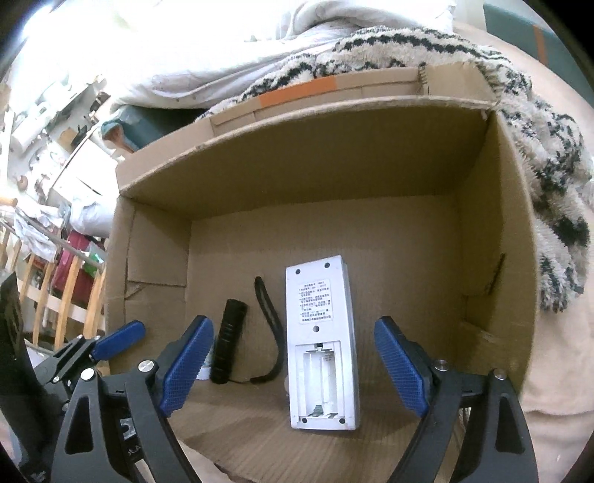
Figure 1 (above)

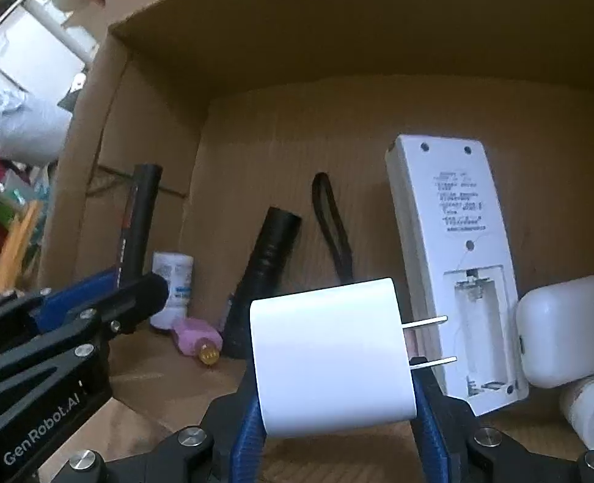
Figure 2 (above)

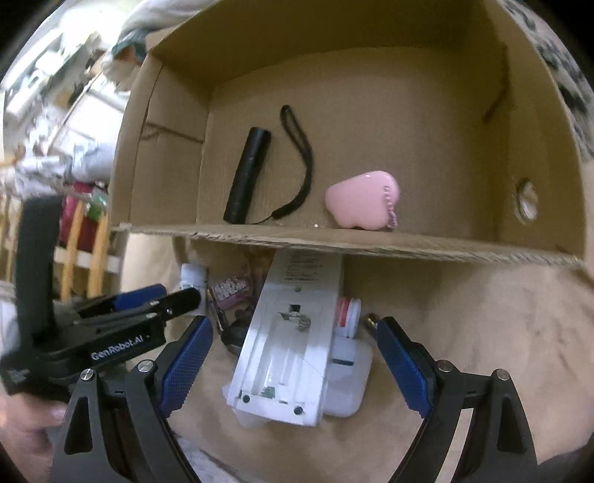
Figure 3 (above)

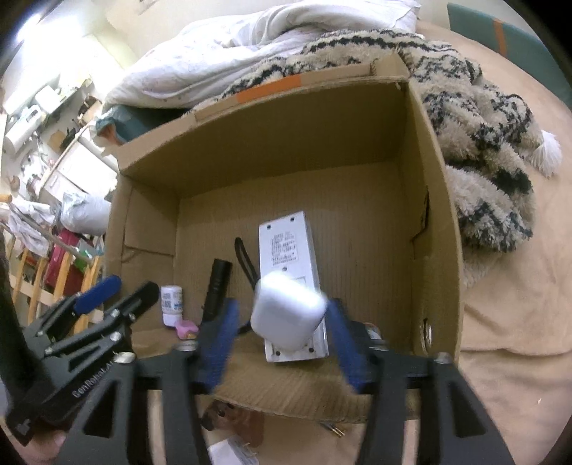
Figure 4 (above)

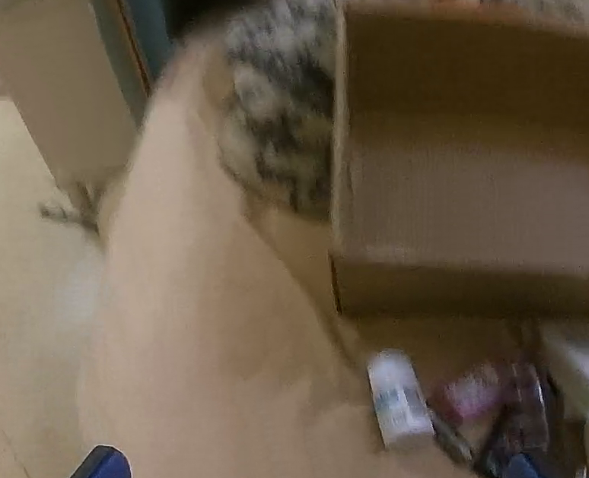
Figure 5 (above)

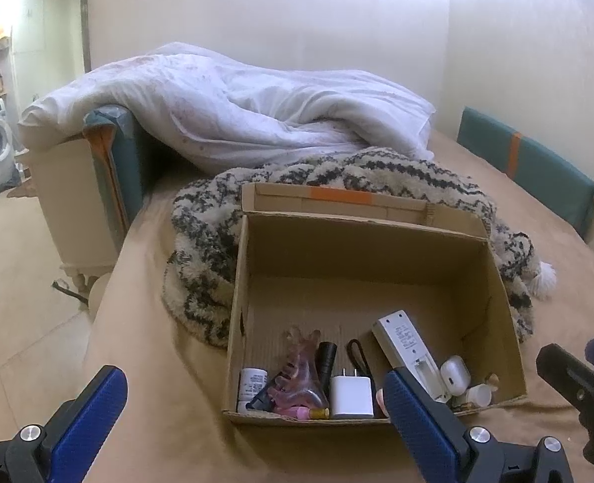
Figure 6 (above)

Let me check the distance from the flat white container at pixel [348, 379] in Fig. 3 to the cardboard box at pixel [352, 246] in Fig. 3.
The straight-line distance between the flat white container at pixel [348, 379] in Fig. 3 and the cardboard box at pixel [352, 246] in Fig. 3 is 9.5 centimetres.
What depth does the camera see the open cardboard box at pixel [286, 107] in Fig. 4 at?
From where the picture was taken, the open cardboard box at pixel [286, 107] in Fig. 4 is about 12.5 centimetres away.
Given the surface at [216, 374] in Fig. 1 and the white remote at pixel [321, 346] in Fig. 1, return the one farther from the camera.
Out of the surface at [216, 374] in Fig. 1 and the white remote at pixel [321, 346] in Fig. 1, the one further from the camera is the surface at [216, 374] in Fig. 1.
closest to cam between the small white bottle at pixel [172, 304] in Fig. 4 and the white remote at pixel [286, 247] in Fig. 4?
Checking the small white bottle at pixel [172, 304] in Fig. 4 against the white remote at pixel [286, 247] in Fig. 4, the one with less depth is the white remote.
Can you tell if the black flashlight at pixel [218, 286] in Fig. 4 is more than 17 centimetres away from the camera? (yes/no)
Yes
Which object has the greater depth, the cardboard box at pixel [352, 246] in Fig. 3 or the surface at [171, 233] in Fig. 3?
Of the cardboard box at pixel [352, 246] in Fig. 3 and the surface at [171, 233] in Fig. 3, the more distant from the viewpoint is the surface at [171, 233] in Fig. 3.
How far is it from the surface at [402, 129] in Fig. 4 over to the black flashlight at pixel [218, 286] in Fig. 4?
Taking depth into account, the surface at [402, 129] in Fig. 4 and the black flashlight at pixel [218, 286] in Fig. 4 are 21.7 centimetres apart.
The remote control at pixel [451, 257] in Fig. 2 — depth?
The camera sees the remote control at pixel [451, 257] in Fig. 2 at a depth of 13.8 centimetres.
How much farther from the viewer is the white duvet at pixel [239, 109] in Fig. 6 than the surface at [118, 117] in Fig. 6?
The white duvet at pixel [239, 109] in Fig. 6 sits deeper in the scene than the surface at [118, 117] in Fig. 6, by 16.6 centimetres.
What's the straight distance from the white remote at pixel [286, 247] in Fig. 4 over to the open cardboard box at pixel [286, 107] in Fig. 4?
The real-world distance between the white remote at pixel [286, 247] in Fig. 4 and the open cardboard box at pixel [286, 107] in Fig. 4 is approximately 10.7 centimetres.
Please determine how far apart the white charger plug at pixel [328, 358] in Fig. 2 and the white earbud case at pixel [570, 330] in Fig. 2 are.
The straight-line distance between the white charger plug at pixel [328, 358] in Fig. 2 and the white earbud case at pixel [570, 330] in Fig. 2 is 9.8 centimetres.
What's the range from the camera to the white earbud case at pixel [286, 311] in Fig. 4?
Looking through the camera, the white earbud case at pixel [286, 311] in Fig. 4 is about 10.7 centimetres away.
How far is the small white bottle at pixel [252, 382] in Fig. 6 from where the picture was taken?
The camera sees the small white bottle at pixel [252, 382] in Fig. 6 at a depth of 26.0 centimetres.
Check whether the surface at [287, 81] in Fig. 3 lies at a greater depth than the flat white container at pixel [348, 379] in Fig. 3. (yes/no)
Yes
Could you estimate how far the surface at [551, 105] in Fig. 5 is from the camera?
Measured from the camera, the surface at [551, 105] in Fig. 5 is 31.8 centimetres away.
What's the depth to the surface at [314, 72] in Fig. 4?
The range from the camera to the surface at [314, 72] in Fig. 4 is 22.5 centimetres.
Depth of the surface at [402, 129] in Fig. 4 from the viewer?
The picture puts the surface at [402, 129] in Fig. 4 at a depth of 13.0 centimetres.
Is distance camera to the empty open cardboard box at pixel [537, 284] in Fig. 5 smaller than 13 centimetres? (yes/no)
No
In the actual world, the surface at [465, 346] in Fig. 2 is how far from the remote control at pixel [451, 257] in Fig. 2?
Between the surface at [465, 346] in Fig. 2 and the remote control at pixel [451, 257] in Fig. 2, the distance is 3.6 centimetres.
